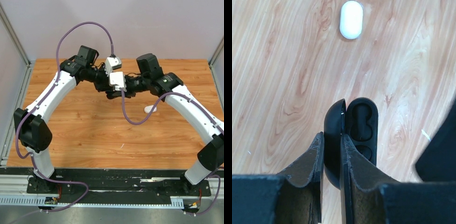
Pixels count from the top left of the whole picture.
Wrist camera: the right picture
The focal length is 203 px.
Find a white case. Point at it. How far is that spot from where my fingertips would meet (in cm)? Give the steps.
Where the fingertips would meet: pixel (333, 137), depth: about 14.9 cm
White case: pixel (351, 19), depth: about 35.2 cm
Ahead = object depth - fingertip depth = 35.2 - 14.9 = 20.3 cm
Right of the fingertips: about 3.1 cm
Down from the fingertips: about -18.3 cm
Distance = sqrt(ahead^2 + right^2 + down^2) = sqrt(20.3^2 + 3.1^2 + (-18.3)^2) = 27.5 cm
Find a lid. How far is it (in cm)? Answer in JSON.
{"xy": [334, 119], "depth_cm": 13.6}
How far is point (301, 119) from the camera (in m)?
0.36
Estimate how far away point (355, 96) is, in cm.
37.2
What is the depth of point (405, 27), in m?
0.38
